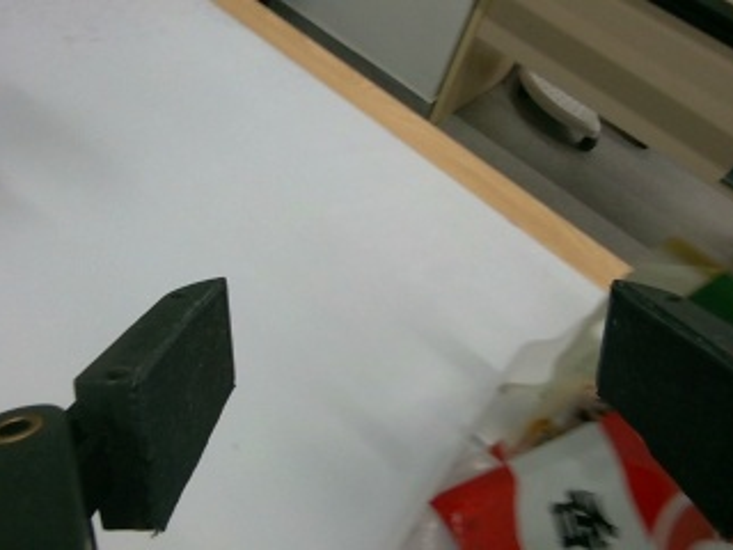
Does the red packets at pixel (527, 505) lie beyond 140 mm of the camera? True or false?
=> True.
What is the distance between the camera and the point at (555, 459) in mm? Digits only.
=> 222
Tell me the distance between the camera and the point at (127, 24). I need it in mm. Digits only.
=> 514
